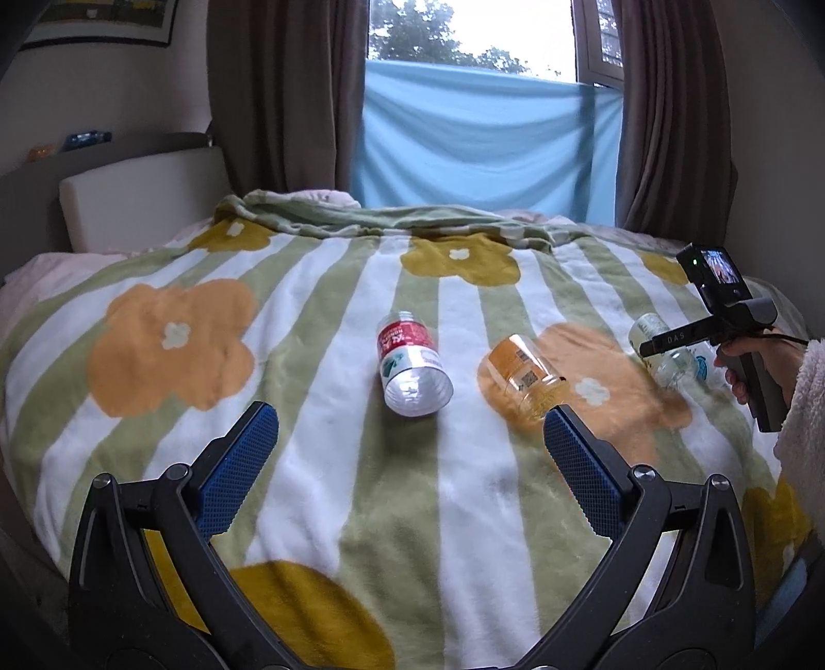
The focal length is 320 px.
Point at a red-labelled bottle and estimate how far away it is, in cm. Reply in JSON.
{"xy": [409, 361], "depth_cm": 28.6}
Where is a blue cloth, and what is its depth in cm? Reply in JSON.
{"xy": [484, 144], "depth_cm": 102.4}
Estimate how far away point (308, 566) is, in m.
0.159
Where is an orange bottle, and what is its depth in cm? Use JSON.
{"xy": [521, 379], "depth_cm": 29.1}
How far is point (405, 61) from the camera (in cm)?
90.2
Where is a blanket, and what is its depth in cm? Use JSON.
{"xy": [309, 308], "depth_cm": 46.5}
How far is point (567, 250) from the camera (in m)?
0.685
